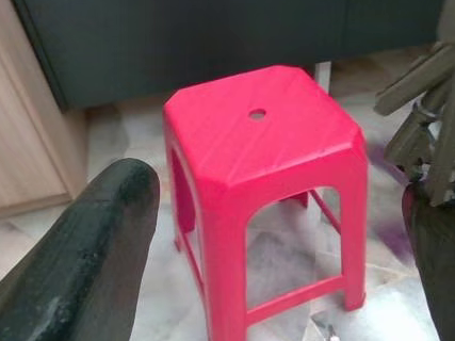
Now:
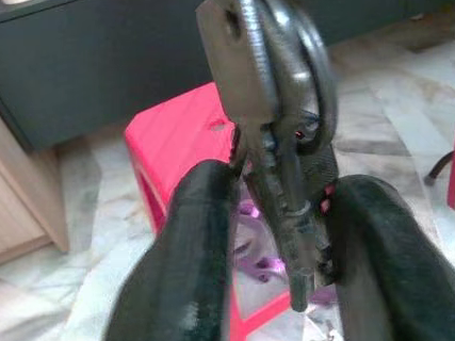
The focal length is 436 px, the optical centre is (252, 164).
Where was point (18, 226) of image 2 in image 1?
[42, 180]
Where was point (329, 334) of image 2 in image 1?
[330, 339]
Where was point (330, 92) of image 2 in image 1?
moved
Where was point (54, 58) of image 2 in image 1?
[104, 21]
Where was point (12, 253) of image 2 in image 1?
[32, 205]
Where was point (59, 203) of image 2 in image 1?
[83, 164]
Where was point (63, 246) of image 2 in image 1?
hidden
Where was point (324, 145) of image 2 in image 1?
moved
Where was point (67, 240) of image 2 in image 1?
hidden
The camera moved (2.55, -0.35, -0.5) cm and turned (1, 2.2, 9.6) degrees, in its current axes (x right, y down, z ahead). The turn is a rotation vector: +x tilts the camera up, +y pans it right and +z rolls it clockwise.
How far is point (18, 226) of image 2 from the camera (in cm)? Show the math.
In image 1: (42, 180)
Lens distortion: small
Without the rotation = (42, 180) rotated by (-1, -2.2, -9.6) degrees = (27, 225)
Shift in x = 27 − 18 = 9 px, too small to triangulate
Depth ≈ 101.4 cm
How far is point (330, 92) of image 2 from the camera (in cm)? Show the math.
In image 1: it moved, so can't triangulate
Depth ≈ 7.6 cm
